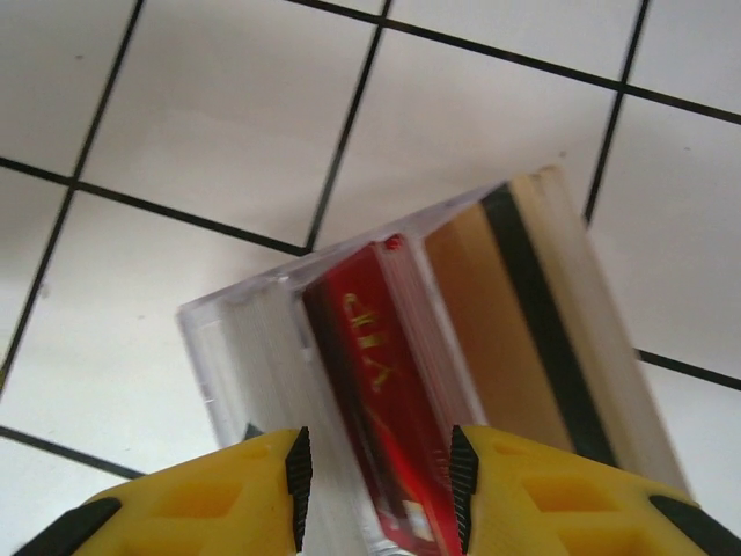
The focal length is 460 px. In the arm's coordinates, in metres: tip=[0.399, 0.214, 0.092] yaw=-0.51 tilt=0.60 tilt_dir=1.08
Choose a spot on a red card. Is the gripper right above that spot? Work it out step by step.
Red card: at (388, 394)
Where the gripper would land: (381, 430)
Error right in the picture ≈ 0.002 m
Error up in the picture ≈ 0.009 m
Picture right, in the arm's axes = (cos(yaw), sin(yaw)) = (cos(-0.51), sin(-0.51)) = (0.873, -0.488)
Picture up, in the arm's axes = (-sin(yaw), cos(yaw)) = (0.488, 0.873)
Move = error right × picture right + error up × picture up = 0.002 × (0.873, -0.488) + 0.009 × (0.488, 0.873) = (0.006, 0.007) m
Target = tip + move = (0.399, 0.214) + (0.006, 0.007) = (0.405, 0.221) m
Length of the move = √(0.006² + 0.007²) = 0.009 m
Lined up (within 0.02 m)? 0.009 < 0.02, so yes
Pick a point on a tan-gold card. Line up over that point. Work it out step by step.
Tan-gold card: at (510, 313)
Where the gripper would land: (381, 430)
Error right in the picture ≈ 0.031 m
Error up in the picture ≈ 0.027 m
Picture right, in the arm's axes = (cos(yaw), sin(yaw)) = (cos(-0.51), sin(-0.51)) = (0.873, -0.488)
Picture up, in the arm's axes = (-sin(yaw), cos(yaw)) = (0.488, 0.873)
Move = error right × picture right + error up × picture up = 0.031 × (0.873, -0.488) + 0.027 × (0.488, 0.873) = (0.040, 0.008) m
Target = tip + move = (0.399, 0.214) + (0.040, 0.008) = (0.439, 0.222) m
Length of the move = √(0.040² + 0.008²) = 0.041 m
Lined up to begin with (within 0.02 m)? 0.041 ≥ 0.02, so no
